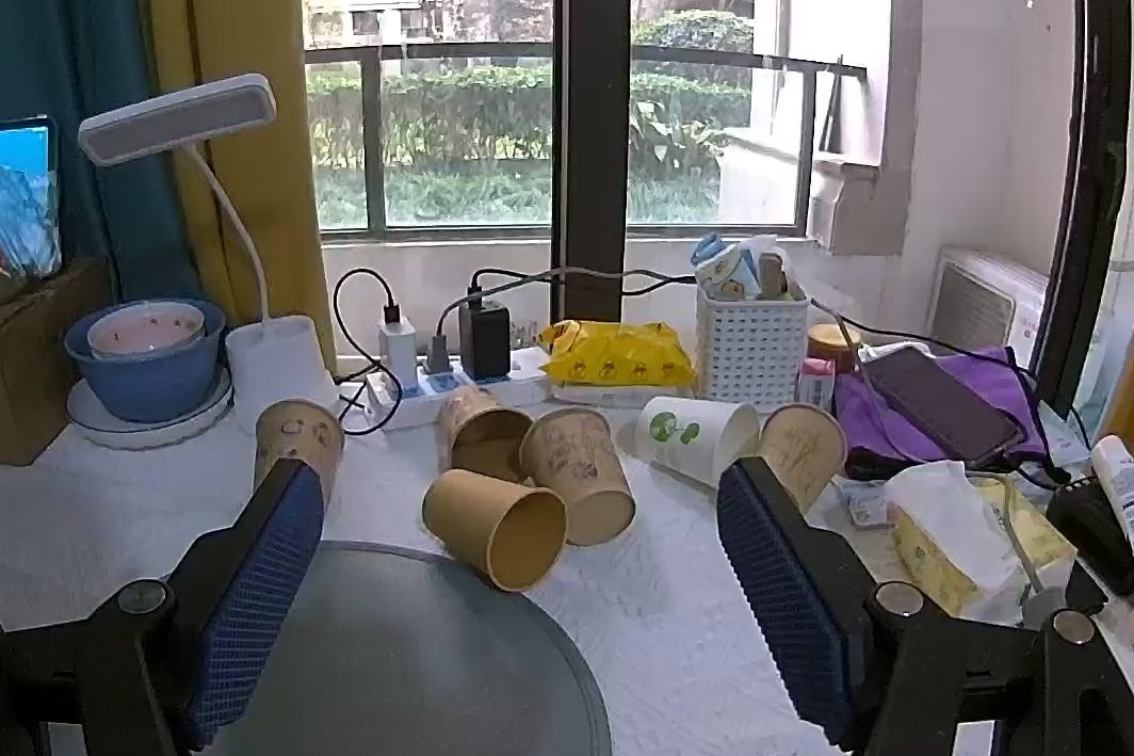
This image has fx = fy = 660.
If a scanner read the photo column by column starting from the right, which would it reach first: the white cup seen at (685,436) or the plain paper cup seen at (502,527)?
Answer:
the white cup
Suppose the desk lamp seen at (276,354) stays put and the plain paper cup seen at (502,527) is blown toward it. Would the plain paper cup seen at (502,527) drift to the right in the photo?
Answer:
no
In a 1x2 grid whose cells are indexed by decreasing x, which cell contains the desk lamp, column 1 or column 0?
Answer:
column 1
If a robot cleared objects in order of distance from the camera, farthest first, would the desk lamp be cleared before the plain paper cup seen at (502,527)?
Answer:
yes
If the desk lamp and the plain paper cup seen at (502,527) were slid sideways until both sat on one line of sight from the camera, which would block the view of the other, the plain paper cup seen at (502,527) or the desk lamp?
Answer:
the plain paper cup
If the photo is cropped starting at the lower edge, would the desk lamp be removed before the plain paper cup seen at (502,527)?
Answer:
no
